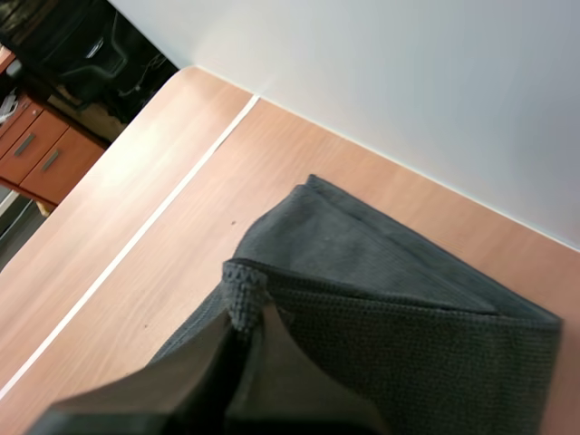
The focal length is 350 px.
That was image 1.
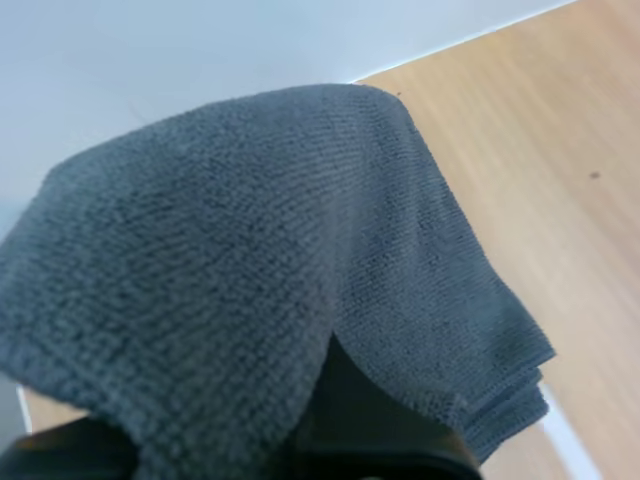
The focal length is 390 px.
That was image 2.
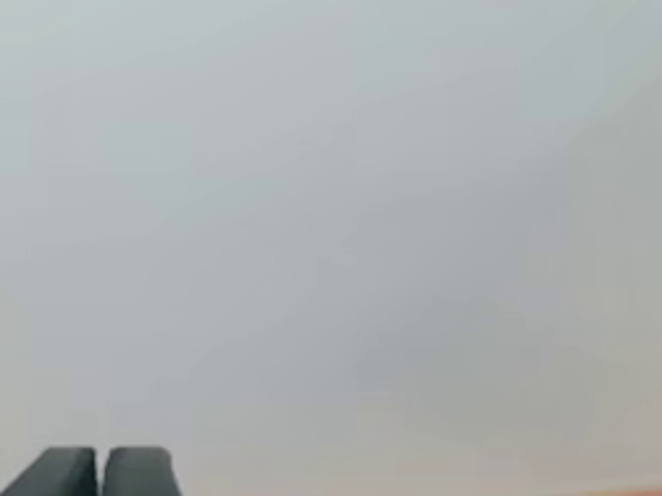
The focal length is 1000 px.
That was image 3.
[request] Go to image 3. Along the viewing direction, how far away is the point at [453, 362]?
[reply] 514mm.
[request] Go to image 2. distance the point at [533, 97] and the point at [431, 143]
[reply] 78mm.
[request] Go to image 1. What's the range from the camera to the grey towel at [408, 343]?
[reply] 150mm.
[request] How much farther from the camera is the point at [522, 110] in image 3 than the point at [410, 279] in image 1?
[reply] 265mm.
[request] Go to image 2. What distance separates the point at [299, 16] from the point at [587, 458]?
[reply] 257mm.
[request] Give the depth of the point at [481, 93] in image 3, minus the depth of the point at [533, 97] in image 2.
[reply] 228mm.
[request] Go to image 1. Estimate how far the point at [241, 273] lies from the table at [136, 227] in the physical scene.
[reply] 327mm.
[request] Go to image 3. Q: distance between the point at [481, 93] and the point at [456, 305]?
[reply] 105mm.
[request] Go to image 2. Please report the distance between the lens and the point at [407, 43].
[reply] 234mm.
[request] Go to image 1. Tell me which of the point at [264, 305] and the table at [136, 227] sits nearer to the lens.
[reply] The point at [264, 305].
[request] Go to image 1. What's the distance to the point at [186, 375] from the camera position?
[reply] 65mm.
